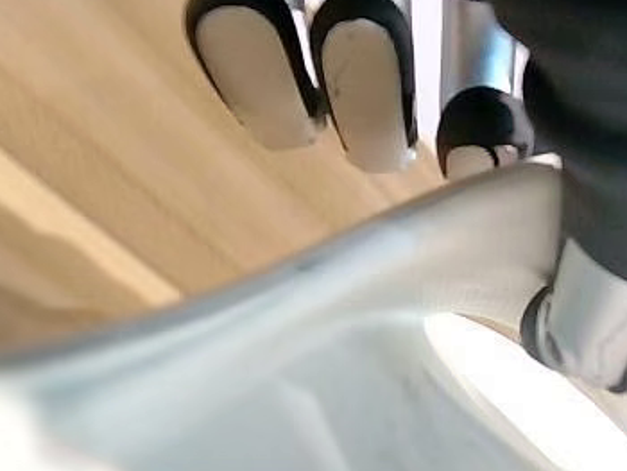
[INFO] pixel x=119, y=342 range from camera (millimeters): 142
[INFO] pixel x=226, y=94 depth (from camera) (millimeters): 106
[INFO] pixel x=11, y=102 camera distance (millimeters): 108
[INFO] closer one (pixel x=178, y=197, pixel x=135, y=461): pixel x=178, y=197
[INFO] pixel x=120, y=205 range from camera (millimeters): 119
